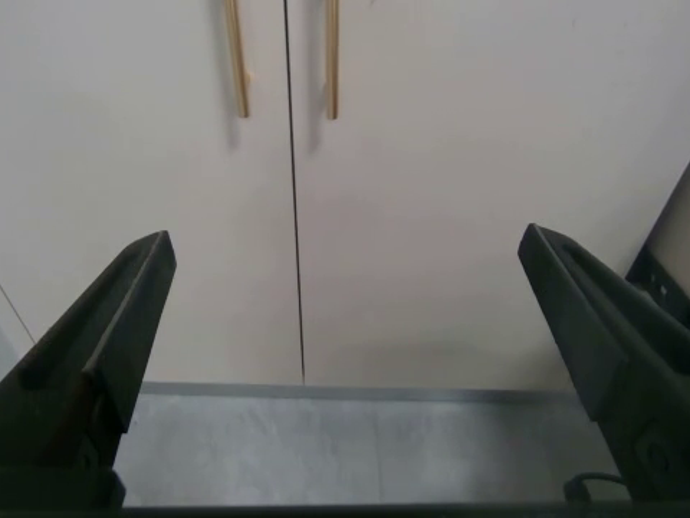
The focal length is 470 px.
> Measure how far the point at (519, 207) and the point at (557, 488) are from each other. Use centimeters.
They're about 48.9 cm apart.
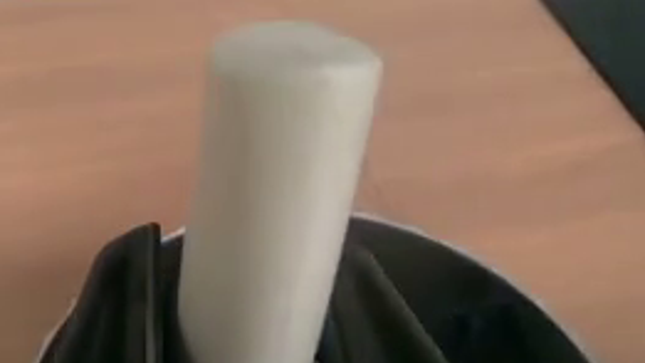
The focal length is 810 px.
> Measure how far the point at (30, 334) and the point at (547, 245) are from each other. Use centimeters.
They're about 28.9 cm apart.
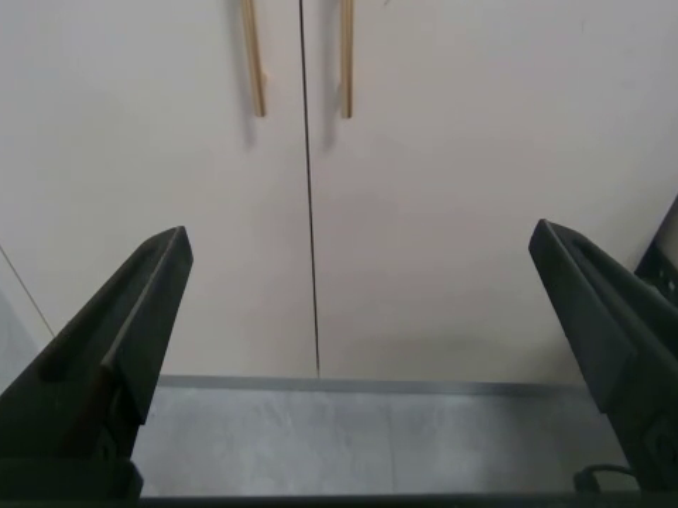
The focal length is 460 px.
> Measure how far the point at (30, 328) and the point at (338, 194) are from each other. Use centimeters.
They're about 47.9 cm apart.
